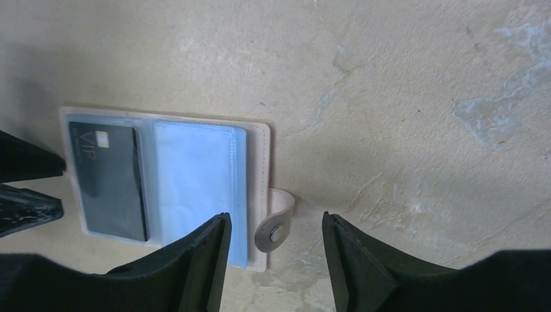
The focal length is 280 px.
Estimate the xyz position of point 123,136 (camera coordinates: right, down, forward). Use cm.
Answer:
(-10.6, -1.6, 18.9)

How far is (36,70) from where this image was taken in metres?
0.204

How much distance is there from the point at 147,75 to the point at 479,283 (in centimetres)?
19.6

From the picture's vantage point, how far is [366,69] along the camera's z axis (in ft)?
0.484

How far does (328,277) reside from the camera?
187mm

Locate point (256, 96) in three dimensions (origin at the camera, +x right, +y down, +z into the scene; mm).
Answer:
(-14, -38, 167)

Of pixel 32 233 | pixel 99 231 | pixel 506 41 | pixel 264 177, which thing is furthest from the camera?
pixel 32 233

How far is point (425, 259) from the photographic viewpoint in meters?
0.166

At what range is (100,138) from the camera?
0.192 metres

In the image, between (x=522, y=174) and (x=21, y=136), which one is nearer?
(x=522, y=174)

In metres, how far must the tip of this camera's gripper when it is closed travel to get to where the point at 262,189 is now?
0.036

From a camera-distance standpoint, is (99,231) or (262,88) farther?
(99,231)

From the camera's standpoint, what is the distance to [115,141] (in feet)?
0.626

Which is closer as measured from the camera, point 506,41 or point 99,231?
point 506,41

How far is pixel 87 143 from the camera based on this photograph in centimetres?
19.5

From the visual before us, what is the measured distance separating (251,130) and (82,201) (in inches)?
5.86

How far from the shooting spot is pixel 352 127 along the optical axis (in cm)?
15.7

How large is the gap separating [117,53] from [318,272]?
196 millimetres

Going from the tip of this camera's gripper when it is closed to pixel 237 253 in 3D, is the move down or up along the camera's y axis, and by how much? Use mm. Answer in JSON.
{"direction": "down", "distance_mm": 39}

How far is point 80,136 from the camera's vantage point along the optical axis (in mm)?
194

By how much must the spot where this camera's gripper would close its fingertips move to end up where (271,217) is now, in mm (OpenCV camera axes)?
(-3, 4, 1)

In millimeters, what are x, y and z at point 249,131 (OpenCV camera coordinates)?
(-19, -17, 174)

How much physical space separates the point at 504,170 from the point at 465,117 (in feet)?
0.114

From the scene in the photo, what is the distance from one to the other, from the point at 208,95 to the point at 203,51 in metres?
0.026

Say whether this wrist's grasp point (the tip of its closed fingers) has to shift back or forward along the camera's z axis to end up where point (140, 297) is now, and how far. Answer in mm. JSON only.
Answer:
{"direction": "back", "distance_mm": 96}

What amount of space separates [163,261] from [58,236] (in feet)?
0.775

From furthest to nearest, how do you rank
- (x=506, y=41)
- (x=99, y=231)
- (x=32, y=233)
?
(x=32, y=233) → (x=99, y=231) → (x=506, y=41)
